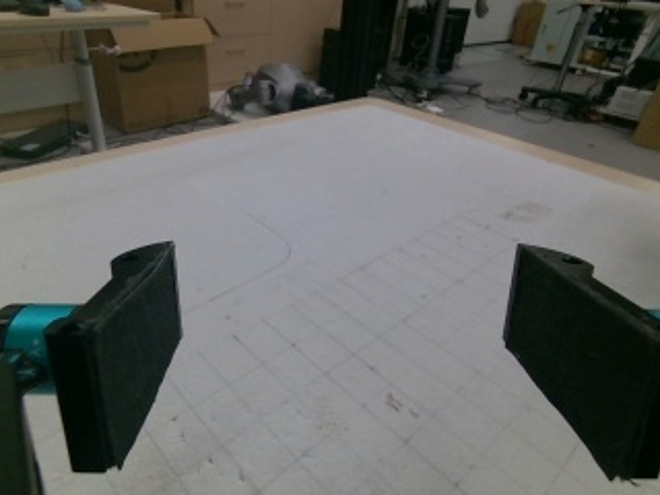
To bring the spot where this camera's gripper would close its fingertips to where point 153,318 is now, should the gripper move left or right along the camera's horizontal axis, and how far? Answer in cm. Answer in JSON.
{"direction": "left", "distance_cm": 3.5}

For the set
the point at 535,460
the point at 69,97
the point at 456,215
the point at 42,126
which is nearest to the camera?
the point at 535,460

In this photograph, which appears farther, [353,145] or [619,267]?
[353,145]

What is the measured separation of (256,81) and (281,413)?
257.2 centimetres

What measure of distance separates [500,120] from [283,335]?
302.2 cm

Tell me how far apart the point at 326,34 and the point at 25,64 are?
1926 mm

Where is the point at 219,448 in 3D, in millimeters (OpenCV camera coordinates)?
(-45, 81, 176)

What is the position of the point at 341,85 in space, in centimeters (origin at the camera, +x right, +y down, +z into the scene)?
(3.3, -52.5, 145.7)

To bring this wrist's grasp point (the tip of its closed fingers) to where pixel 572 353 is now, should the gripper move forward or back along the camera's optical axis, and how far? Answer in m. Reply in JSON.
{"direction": "back", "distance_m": 0.032}

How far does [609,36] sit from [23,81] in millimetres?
3917

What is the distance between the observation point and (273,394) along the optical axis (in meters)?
0.201

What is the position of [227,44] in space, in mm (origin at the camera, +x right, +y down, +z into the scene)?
(-643, -1269, 2749)

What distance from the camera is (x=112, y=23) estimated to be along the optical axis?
1.302 m

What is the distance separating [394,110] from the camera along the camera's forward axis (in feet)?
2.037

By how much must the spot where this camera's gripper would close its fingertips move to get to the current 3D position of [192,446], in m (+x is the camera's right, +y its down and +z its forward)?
(-0.057, 0.072, 0.062)

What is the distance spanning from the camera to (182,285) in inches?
10.22

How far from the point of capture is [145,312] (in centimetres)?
8.0

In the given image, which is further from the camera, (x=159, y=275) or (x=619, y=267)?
(x=619, y=267)

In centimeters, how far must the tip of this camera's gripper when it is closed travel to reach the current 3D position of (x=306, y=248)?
19.3

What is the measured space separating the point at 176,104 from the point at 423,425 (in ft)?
8.120

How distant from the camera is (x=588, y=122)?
304.3 centimetres

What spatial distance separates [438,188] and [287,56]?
9.818 feet

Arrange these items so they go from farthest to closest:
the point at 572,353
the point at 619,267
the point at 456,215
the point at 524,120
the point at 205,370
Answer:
the point at 524,120 → the point at 456,215 → the point at 619,267 → the point at 205,370 → the point at 572,353

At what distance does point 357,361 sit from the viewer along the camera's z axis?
0.734 ft

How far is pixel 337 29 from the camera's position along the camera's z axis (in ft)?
10.239

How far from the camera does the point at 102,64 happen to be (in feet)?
6.899

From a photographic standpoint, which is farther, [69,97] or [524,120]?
[524,120]
